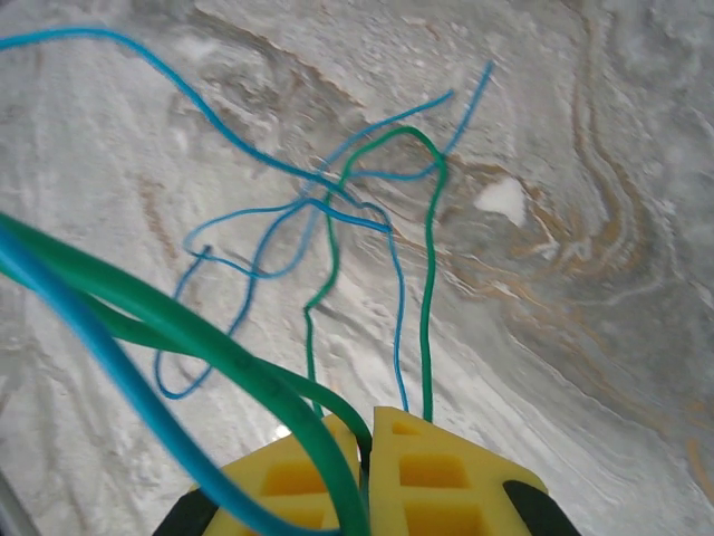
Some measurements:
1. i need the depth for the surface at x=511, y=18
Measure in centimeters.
19.3cm.
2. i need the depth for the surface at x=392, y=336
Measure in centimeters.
19.1cm.
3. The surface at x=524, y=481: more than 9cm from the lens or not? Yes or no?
No.
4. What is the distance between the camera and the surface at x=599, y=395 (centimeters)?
15.4cm.
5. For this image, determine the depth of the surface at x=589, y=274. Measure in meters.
0.162m.
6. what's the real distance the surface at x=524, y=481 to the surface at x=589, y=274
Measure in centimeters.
12.1cm.
